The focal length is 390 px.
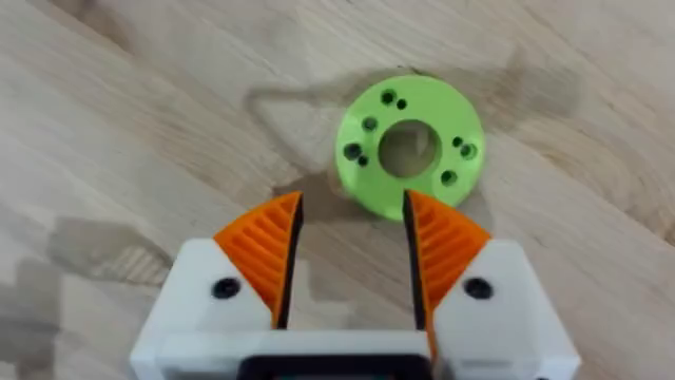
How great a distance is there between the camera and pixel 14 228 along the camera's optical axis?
0.892 feet

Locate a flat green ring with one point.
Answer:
(409, 148)

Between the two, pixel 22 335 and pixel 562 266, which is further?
pixel 22 335

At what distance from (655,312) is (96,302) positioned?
0.390 metres

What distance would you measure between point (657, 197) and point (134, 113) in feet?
1.139

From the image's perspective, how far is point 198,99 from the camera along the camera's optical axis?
25.3 cm

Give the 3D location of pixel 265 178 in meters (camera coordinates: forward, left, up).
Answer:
(0.259, 0.051, 0.004)

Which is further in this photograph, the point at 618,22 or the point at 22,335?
the point at 22,335

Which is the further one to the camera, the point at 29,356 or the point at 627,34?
the point at 29,356

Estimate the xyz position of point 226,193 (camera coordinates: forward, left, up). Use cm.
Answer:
(26.1, 7.8, -0.6)

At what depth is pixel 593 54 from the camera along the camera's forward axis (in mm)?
238

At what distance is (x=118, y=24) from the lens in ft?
0.815

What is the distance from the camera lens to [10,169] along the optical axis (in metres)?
0.266

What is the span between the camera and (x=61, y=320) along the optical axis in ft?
0.922

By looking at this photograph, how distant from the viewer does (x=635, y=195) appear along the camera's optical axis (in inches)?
9.86

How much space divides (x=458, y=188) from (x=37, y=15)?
0.291 m

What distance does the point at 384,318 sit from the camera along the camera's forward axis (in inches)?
10.65

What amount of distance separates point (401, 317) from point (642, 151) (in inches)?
7.49
